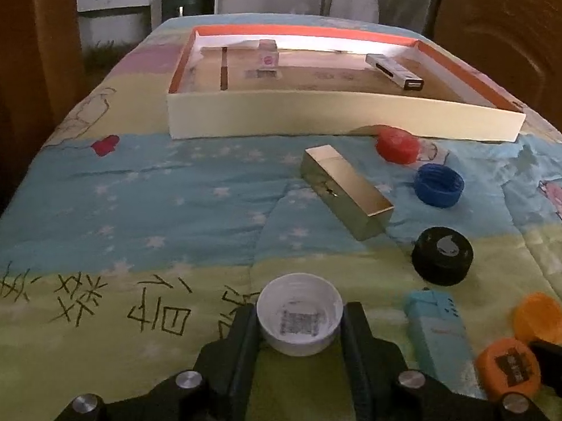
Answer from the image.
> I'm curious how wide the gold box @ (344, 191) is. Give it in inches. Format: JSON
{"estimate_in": 1}
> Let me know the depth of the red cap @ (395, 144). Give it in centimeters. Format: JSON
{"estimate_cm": 23}
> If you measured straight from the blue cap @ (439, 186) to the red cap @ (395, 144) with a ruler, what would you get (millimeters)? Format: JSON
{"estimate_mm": 44}
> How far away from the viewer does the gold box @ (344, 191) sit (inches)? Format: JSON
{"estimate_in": 7}
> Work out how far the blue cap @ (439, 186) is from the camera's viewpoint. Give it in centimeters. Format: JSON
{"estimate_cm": 20}
